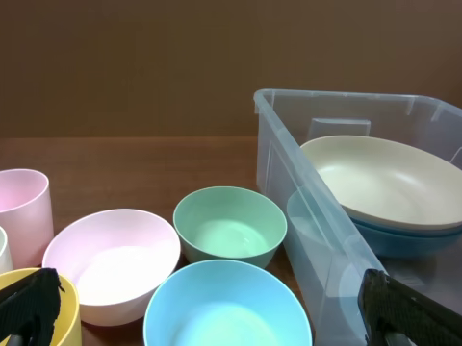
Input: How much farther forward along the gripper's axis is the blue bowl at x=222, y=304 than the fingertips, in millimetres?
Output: 128
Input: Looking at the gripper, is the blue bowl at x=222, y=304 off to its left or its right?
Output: right
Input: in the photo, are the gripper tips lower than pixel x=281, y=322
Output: no
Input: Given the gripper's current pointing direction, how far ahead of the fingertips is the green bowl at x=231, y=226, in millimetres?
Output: 244
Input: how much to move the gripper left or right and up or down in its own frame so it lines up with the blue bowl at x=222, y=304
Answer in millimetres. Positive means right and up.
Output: (10, -155)
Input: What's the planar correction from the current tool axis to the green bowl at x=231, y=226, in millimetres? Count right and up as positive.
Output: (24, -154)
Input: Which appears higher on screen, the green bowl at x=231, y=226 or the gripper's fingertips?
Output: the green bowl at x=231, y=226
